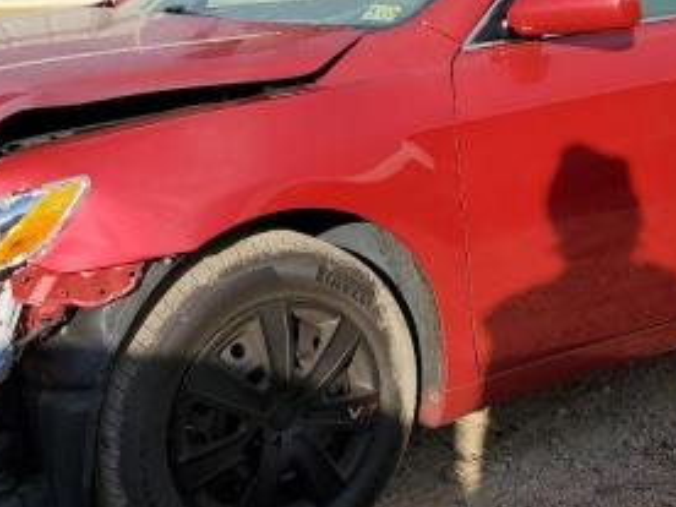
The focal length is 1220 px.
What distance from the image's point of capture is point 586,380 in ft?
13.0

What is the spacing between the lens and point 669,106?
10.4 feet

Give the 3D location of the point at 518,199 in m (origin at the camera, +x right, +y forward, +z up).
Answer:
(0.44, 2.96, 0.13)

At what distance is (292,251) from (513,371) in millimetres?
725

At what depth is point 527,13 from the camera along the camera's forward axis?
2.91 m

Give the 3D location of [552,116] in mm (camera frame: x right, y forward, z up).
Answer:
(528, 2975, 338)

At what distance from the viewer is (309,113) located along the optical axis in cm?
269

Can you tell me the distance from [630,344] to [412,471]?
69 centimetres

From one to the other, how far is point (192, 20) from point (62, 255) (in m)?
1.18

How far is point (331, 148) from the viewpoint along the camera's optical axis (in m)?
2.69

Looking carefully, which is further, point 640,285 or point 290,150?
point 640,285

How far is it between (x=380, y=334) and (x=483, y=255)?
0.32 metres

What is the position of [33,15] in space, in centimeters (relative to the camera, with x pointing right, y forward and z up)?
(-92, 372, 72)

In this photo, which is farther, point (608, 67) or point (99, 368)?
point (608, 67)

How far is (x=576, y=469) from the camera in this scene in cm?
335

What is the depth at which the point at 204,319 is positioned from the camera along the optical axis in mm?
2567

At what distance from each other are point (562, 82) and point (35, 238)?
135cm

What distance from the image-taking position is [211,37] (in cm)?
303

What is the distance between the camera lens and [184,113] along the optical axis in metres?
2.57

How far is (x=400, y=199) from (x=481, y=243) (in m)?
0.26
